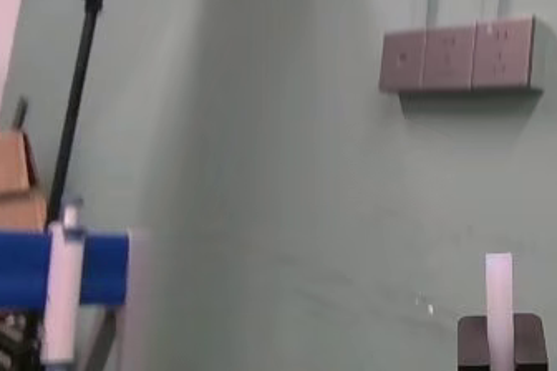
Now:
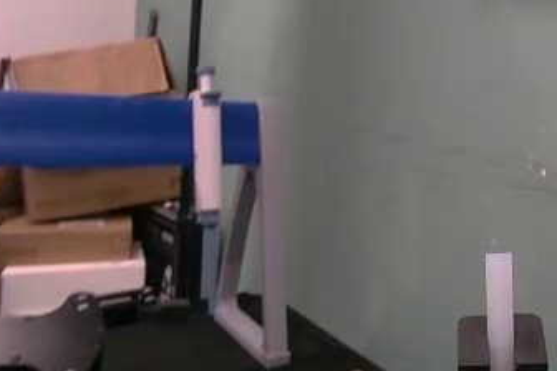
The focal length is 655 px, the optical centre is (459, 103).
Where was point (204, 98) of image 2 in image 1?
[67, 234]
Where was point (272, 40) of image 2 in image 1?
[154, 146]
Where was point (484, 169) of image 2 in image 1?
[371, 302]
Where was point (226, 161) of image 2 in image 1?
[84, 302]
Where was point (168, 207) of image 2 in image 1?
[10, 325]
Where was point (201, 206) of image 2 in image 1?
[47, 354]
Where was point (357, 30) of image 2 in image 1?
[247, 145]
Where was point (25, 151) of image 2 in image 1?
out of view
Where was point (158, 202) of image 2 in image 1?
out of view
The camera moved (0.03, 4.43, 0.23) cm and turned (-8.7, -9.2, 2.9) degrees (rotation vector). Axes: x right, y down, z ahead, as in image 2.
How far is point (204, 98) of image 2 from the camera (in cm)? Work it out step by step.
Same point in image 1: (67, 234)
Lens distortion: small
Corrected for the turn = (67, 234) rotated by (8.7, 9.2, -2.9) degrees = (208, 142)
Shift in y = 142 - 98 = 44 px
Pixels from centre = 142 - 103 = 39 px
Depth = (focal length · move down - pixels from centre · move ahead) / shift = (655 · 4.43 - 39 · 0.23) / 44 = (2901.65 - 8.97) / 44 = 2892.68 / 44 = 65.7 cm
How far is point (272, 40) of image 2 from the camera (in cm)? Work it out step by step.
Same point in image 1: (154, 146)
Lens distortion: small
Corrected for the turn = (154, 146) rotated by (8.7, 9.2, -2.9) degrees = (274, 59)
Shift in y = 59 - 40 = 19 px
Pixels from centre = 59 - 103 = -44 px
Depth = (focal length · move down - pixels from centre · move ahead) / shift = (655 · 4.43 - (-44) · 0.23) / 19 = (2901.65 - (-10.12)) / 19 = 2911.77 / 19 = 153.3 cm
